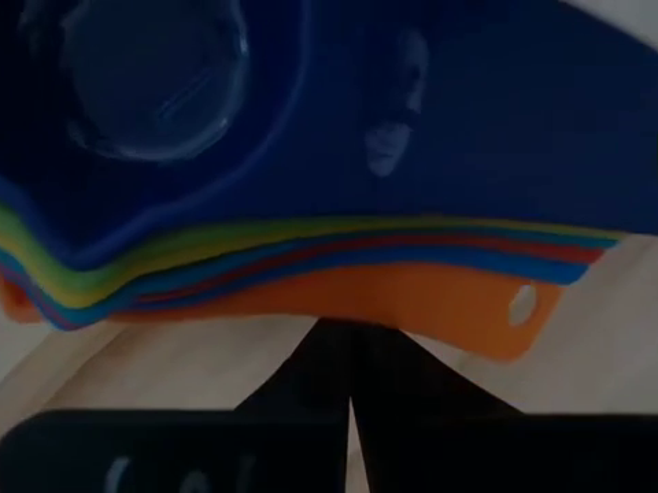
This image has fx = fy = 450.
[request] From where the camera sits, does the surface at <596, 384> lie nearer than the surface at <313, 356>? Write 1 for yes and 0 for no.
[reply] 0
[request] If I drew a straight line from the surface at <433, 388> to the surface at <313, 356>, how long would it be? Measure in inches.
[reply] 0.8 inches
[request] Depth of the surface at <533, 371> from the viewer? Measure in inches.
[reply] 6.2 inches
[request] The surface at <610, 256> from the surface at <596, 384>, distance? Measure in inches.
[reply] 1.8 inches
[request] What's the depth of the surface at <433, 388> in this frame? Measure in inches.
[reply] 2.6 inches
